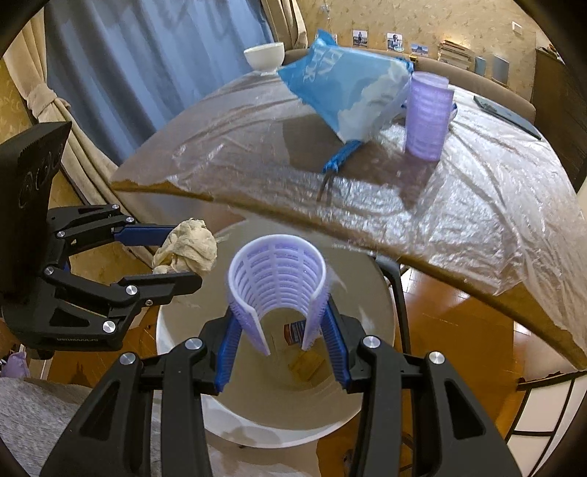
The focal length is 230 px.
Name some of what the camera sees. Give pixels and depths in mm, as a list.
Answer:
- lilac plastic sleeve (277,272): 120 mm

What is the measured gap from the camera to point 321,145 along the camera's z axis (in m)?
0.19

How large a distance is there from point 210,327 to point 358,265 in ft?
0.62

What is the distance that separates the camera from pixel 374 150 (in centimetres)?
17.5

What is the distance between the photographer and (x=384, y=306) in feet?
0.68

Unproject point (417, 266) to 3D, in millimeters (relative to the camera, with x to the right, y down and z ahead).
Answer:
(78, 11, 115)

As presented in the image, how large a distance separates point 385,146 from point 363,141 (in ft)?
0.07

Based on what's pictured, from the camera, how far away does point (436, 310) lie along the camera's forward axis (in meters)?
0.85

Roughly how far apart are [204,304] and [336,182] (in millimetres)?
221

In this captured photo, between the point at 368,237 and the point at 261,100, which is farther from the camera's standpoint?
the point at 261,100

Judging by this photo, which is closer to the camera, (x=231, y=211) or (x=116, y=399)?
(x=116, y=399)

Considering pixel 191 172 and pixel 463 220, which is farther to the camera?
pixel 191 172

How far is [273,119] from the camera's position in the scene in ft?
0.78

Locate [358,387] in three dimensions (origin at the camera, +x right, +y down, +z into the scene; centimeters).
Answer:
(2.5, 4.7, 6.3)

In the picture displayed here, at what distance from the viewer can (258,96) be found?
30.0 centimetres

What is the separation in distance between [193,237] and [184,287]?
35mm

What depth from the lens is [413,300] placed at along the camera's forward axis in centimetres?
90.5

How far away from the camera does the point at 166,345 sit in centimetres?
22.0
